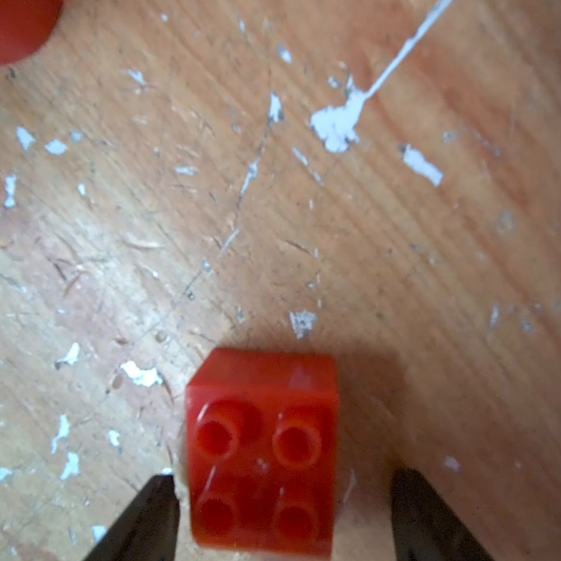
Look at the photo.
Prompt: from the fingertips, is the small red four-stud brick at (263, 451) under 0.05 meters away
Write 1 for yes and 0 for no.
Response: 1

